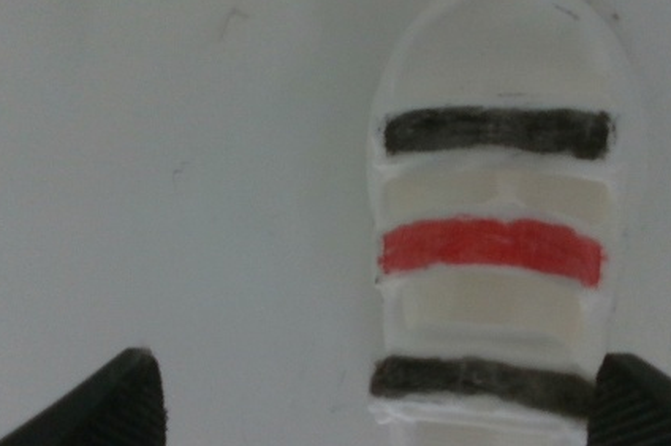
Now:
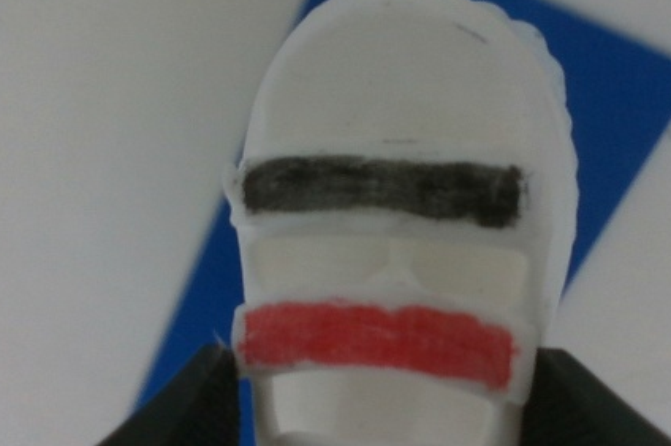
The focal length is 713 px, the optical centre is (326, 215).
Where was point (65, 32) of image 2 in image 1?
out of view
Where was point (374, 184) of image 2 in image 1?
moved
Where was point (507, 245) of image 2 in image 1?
moved
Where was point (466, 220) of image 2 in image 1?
moved
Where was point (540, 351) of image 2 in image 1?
on the gripper
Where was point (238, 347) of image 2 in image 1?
on the gripper
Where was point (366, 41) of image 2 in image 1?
moved
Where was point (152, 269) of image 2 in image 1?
out of view
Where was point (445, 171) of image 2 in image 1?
moved
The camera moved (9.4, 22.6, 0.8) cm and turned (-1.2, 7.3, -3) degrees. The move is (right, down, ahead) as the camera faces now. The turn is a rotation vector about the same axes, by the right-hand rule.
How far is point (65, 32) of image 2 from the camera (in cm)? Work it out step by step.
In image 1: out of view, so can't triangulate
Estimated depth ≈ 19.8 cm
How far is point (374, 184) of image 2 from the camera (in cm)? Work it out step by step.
In image 1: it moved, so can't triangulate
Estimated depth ≈ 9.7 cm
